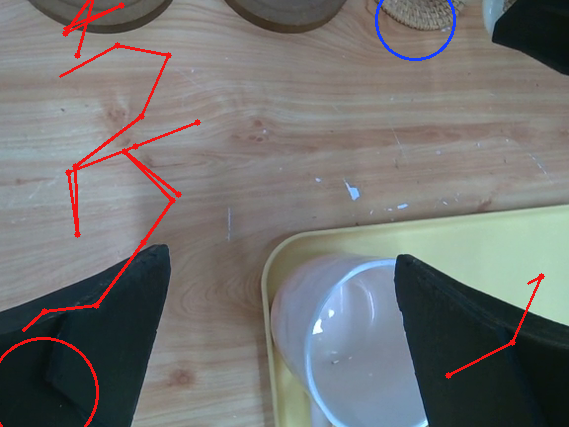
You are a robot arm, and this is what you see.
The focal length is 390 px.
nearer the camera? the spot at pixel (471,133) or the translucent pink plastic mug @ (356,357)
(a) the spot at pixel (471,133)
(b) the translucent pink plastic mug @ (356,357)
b
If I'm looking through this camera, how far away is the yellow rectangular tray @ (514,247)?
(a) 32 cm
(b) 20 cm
a
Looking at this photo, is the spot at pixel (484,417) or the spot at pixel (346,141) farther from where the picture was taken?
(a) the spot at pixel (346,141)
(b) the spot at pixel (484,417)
a
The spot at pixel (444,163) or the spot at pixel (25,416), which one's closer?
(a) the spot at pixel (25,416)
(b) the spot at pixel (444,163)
a
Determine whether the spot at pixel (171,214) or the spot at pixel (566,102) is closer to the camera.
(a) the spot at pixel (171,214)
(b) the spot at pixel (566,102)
a
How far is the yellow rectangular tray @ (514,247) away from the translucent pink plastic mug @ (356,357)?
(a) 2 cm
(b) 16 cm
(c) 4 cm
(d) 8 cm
b
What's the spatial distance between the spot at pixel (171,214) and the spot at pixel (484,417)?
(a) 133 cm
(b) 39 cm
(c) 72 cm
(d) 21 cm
d
